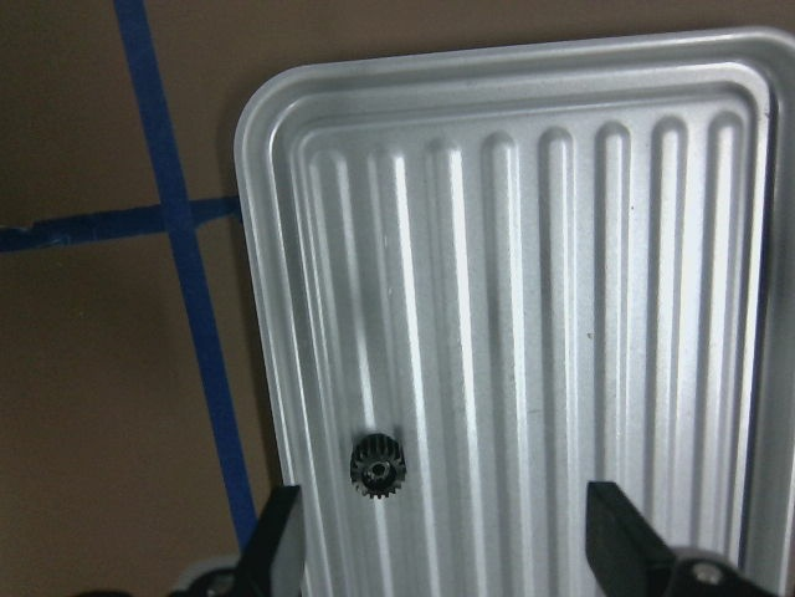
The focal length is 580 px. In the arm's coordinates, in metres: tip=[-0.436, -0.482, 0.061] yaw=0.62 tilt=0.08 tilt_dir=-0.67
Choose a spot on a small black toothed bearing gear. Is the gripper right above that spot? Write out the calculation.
Small black toothed bearing gear: at (377, 459)
Going straight down, the gripper lands at: (426, 411)
Error right in the picture ≈ -0.020 m
Error up in the picture ≈ -0.014 m
Picture right, in the arm's axes = (cos(yaw), sin(yaw)) = (cos(0.62), sin(0.62)) = (0.814, 0.581)
Picture up, in the arm's axes = (-sin(yaw), cos(yaw)) = (-0.581, 0.814)
Move = error right × picture right + error up × picture up = -0.020 × (0.814, 0.581) + (-0.014) × (-0.581, 0.814) = (-0.008, -0.023) m
New position = tip + move = (-0.436, -0.482) + (-0.008, -0.023) = (-0.444, -0.505) m
Distance to move = √((-0.008)² + (-0.023)²) = 0.024 m
Lined up (within 0.02 m)? 0.024 ≥ 0.02, so no
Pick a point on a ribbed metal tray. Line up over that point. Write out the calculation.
Ribbed metal tray: at (509, 243)
Going straight down, the gripper lands at: (426, 411)
Error right in the picture ≈ 0.031 m
Error up in the picture ≈ 0.066 m
Picture right, in the arm's axes = (cos(yaw), sin(yaw)) = (cos(0.62), sin(0.62)) = (0.814, 0.581)
Picture up, in the arm's axes = (-sin(yaw), cos(yaw)) = (-0.581, 0.814)
Move = error right × picture right + error up × picture up = 0.031 × (0.814, 0.581) + 0.066 × (-0.581, 0.814) = (-0.013, 0.072) m
New position = tip + move = (-0.436, -0.482) + (-0.013, 0.072) = (-0.449, -0.410) m
Distance to move = √((-0.013)² + 0.072²) = 0.073 m
Lined up before the move (within 0.02 m)? 0.073 ≥ 0.02, so no
